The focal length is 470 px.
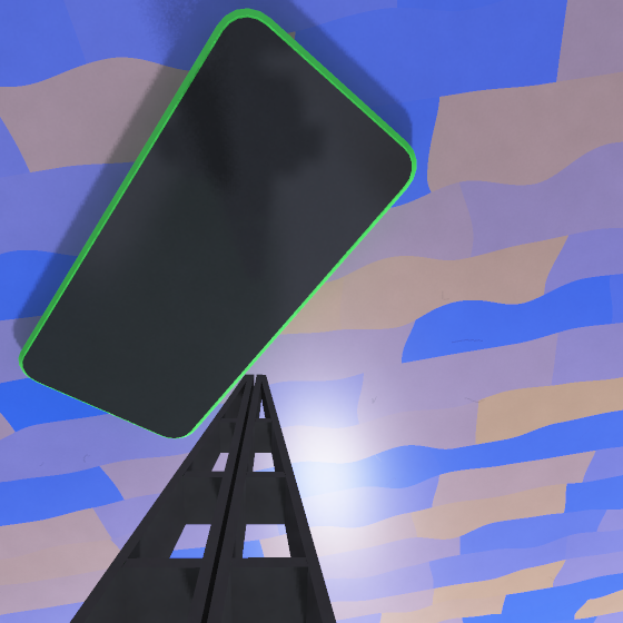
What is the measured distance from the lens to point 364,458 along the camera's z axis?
0.743ft

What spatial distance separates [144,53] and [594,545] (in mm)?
344

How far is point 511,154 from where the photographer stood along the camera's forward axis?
0.156 metres

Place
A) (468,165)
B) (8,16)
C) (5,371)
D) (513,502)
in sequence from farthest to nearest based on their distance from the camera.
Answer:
(513,502), (5,371), (468,165), (8,16)

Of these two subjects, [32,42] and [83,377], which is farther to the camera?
[83,377]

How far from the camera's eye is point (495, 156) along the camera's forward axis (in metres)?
0.156

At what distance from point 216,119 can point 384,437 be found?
155mm

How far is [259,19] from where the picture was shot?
12.3 centimetres

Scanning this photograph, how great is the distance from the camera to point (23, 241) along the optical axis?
15.6 cm

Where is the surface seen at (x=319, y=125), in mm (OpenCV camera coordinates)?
(2, -54, 138)

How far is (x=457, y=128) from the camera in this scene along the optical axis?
15.0 centimetres

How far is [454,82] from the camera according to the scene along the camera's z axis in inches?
5.64

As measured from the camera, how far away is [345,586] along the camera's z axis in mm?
284

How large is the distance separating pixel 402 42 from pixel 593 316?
13.4 cm

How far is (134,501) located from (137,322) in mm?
109

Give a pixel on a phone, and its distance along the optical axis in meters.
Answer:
(218, 231), 0.152 meters

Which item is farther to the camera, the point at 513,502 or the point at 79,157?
the point at 513,502

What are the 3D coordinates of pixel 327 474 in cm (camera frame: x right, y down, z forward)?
(0.8, 7.9, 23.0)
